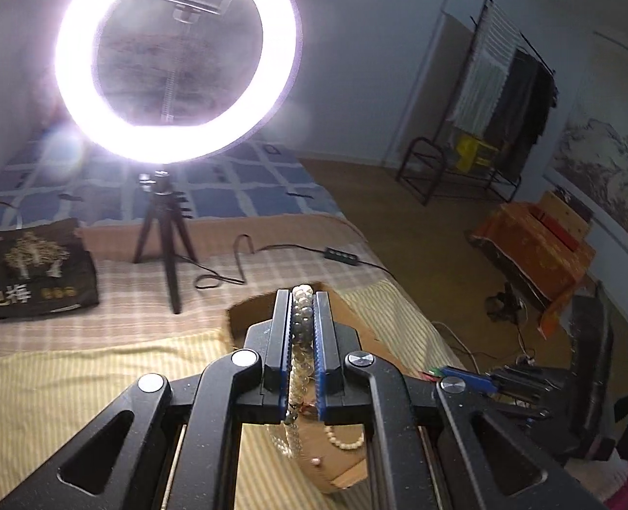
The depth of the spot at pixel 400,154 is 88.0 inches.
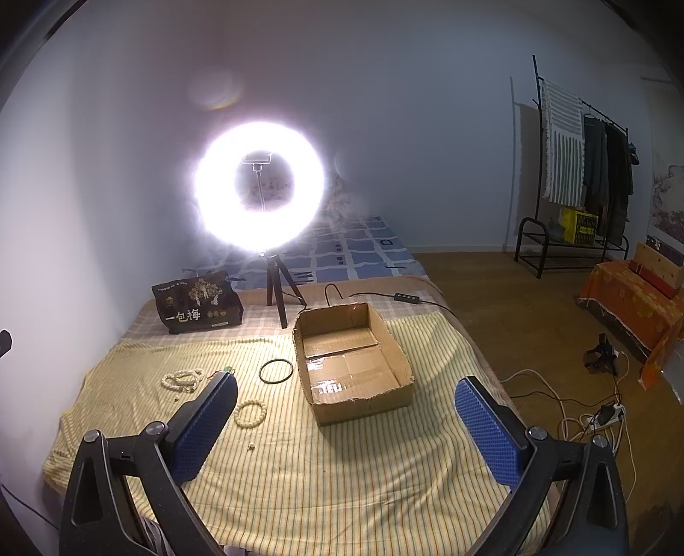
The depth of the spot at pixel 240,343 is 22.8 inches.
